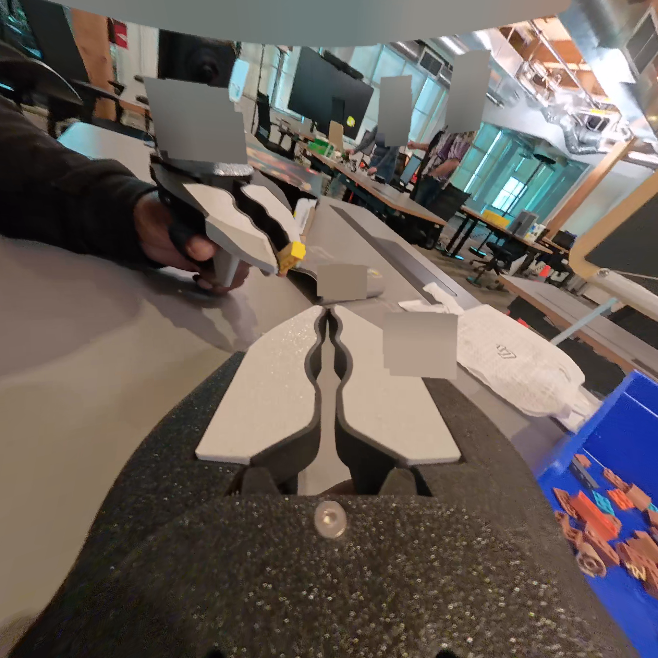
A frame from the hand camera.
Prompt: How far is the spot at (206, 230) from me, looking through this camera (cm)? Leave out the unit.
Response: 18.5

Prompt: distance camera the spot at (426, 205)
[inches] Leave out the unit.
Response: 133.9

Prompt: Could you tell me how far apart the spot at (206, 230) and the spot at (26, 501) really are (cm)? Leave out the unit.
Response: 16.9

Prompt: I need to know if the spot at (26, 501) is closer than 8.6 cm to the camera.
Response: no

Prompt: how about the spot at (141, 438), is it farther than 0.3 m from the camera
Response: no

